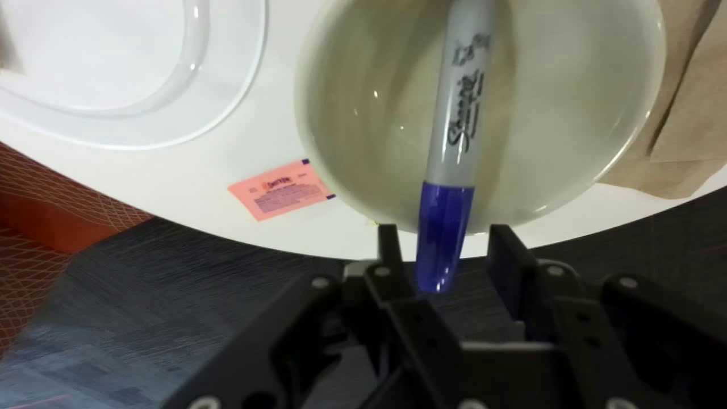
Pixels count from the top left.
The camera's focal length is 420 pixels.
How far off is the cream bowl seen at (574, 107) from point (694, 274)?
A: 891 millimeters B: 1794 millimeters
Answer: B: 1794 millimeters
How far off is point (100, 100) from point (656, 234)?
A: 1633 millimeters B: 3407 millimeters
Answer: A: 1633 millimeters
How far off is point (404, 384) from point (276, 115)?
A: 178 millimeters B: 321 millimeters
Answer: A: 178 millimeters
